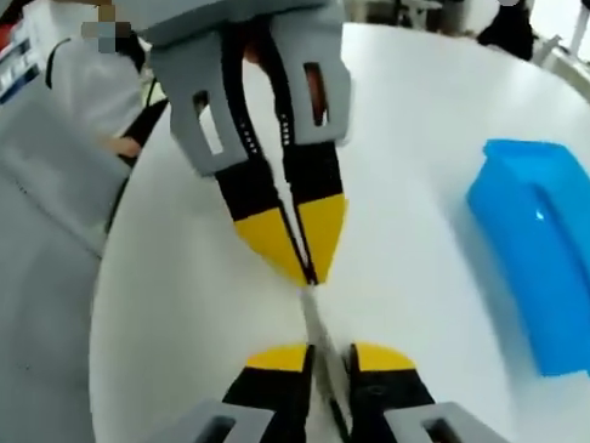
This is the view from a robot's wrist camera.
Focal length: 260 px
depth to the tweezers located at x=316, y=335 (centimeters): 13.2
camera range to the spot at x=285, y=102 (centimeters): 9.5
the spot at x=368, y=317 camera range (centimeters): 13.4
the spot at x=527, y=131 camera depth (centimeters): 22.4
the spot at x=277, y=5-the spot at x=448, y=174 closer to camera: spot at x=277, y=5
